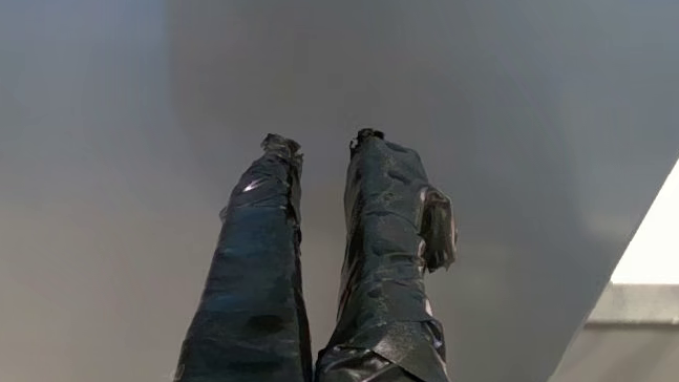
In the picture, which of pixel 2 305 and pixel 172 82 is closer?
pixel 172 82

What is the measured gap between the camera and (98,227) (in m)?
0.227

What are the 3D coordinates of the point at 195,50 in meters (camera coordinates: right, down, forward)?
(-0.039, -0.038, 0.183)

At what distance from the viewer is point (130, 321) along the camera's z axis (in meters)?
0.264

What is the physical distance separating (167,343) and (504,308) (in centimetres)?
13.3

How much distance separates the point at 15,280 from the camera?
246mm

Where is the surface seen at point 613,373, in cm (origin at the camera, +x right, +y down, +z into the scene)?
(19.0, 12.9, 51.1)

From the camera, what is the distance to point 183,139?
203mm

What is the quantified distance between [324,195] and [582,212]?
0.266 ft

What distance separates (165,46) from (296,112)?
0.136 ft

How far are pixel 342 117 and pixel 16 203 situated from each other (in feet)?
0.374

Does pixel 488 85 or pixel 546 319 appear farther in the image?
pixel 546 319

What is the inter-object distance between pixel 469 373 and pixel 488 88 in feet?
0.458

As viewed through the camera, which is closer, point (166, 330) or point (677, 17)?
point (677, 17)

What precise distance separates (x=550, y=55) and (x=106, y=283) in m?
0.168

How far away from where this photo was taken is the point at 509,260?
9.58 inches

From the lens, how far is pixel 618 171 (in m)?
0.218

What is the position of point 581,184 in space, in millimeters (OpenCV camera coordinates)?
(72, -2, 221)

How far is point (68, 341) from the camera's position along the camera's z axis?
0.273 meters

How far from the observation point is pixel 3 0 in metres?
0.170

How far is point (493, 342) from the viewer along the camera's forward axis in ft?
0.906
